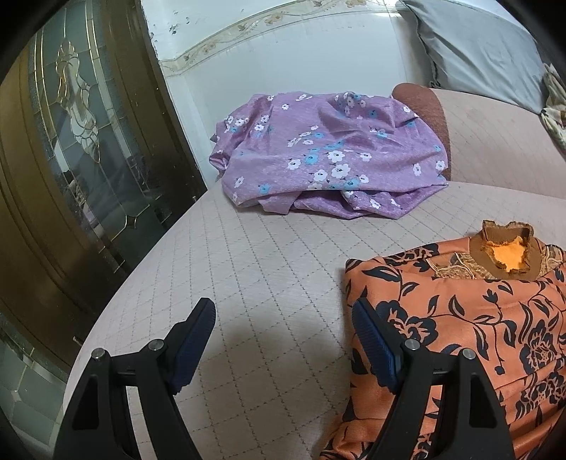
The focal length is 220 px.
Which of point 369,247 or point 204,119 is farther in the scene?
point 204,119

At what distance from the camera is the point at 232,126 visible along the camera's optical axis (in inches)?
22.48

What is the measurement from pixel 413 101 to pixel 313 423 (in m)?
0.634

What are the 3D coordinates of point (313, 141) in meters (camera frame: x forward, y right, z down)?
(0.392, 0.061, -0.200)

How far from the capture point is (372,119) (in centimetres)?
36.2

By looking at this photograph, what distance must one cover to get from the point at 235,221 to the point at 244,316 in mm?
217

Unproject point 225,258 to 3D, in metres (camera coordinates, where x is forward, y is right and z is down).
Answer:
(0.326, -0.088, 0.024)

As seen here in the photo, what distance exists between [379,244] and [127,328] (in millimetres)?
382

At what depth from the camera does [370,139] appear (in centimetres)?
32.9

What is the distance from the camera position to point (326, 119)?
418 millimetres

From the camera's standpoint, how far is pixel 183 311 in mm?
256

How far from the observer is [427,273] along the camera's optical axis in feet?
0.665

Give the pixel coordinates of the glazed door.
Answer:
[70, 142]

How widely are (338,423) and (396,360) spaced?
0.368 feet

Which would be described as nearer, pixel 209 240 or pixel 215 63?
pixel 209 240

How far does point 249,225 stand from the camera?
38.3 centimetres

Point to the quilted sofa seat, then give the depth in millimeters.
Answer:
(247, 265), 300 millimeters

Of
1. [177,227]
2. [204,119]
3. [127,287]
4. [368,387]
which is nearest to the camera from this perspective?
[368,387]

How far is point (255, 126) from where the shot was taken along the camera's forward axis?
57.4 centimetres
